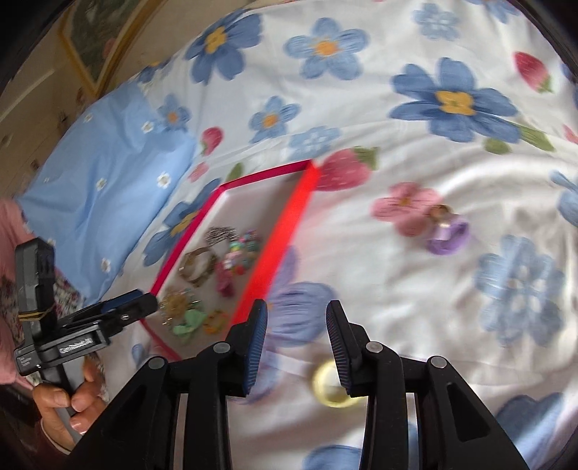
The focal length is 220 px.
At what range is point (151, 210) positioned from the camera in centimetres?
57.3

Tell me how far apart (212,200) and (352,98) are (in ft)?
1.210

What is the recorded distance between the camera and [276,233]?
0.727ft

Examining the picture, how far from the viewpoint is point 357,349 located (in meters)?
0.077

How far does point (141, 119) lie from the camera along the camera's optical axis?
611 mm

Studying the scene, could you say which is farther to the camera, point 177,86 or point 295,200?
point 177,86

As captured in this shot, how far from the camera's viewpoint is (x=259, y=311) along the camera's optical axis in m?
0.108

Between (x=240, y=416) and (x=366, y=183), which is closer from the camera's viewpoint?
(x=240, y=416)

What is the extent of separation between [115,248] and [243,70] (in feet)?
1.972

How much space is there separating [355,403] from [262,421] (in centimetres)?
7.7

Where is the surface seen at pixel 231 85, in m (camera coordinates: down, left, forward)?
(-0.438, 0.168, 0.466)

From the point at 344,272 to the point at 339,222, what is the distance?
0.070 metres

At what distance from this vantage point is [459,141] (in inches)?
9.35

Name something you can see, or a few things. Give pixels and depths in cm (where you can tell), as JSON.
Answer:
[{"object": "flowered bedsheet", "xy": [361, 253], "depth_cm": 21.3}, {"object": "yellow ring", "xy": [327, 385]}, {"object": "purple trinket", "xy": [448, 235], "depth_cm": 17.2}]

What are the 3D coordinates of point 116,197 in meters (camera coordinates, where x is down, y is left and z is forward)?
(-0.159, 0.560, 0.527)

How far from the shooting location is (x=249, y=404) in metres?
0.154

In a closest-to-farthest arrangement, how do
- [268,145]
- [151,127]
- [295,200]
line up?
[295,200]
[268,145]
[151,127]

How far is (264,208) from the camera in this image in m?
0.318
